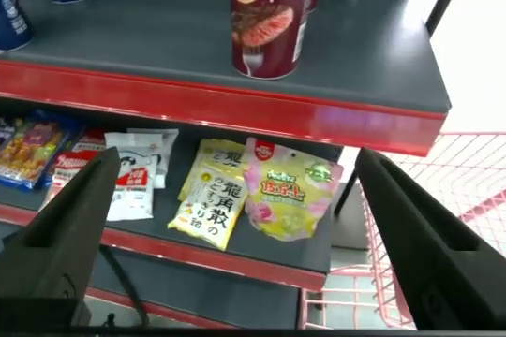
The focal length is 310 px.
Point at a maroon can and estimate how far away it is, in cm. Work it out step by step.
Position in the image: (268, 20)
Opposite edges: (232, 39), (302, 39)
Size in the image = 302 - 232 = 70 px
True size ≈ 5.9 cm
Distance = focal length · true size / size in the image = 310 · 5.9 / 70 = 26.1 cm
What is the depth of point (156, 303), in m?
0.96
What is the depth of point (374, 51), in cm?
30.5
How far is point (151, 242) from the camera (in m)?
0.67
